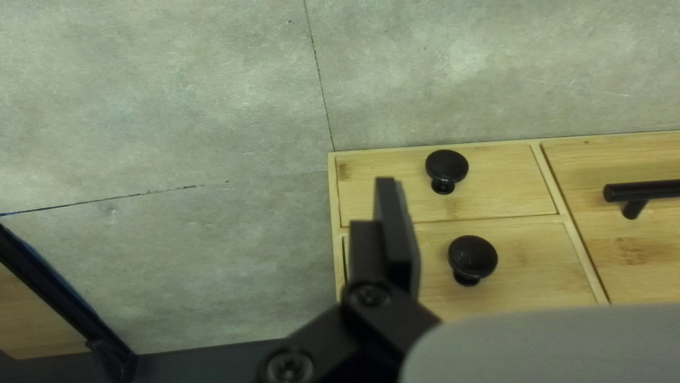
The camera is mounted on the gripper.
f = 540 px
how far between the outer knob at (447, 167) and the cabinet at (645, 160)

16 cm

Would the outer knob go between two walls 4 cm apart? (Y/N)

Y

